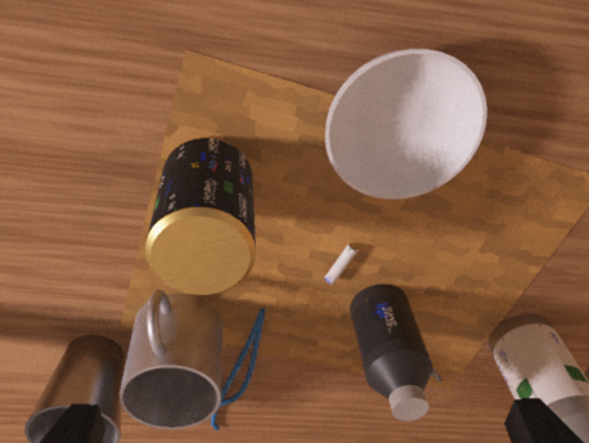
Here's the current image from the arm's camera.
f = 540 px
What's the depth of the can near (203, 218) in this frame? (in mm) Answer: Somewhere near 345 millimeters.
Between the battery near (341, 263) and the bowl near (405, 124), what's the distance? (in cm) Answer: Estimated: 14.2 centimeters.
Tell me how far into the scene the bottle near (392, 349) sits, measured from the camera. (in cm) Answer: It's 46.9 centimeters away.
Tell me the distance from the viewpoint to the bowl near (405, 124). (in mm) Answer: I'd say 437 millimeters.
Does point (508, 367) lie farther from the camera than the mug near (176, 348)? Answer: Yes
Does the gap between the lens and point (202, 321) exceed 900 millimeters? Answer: No
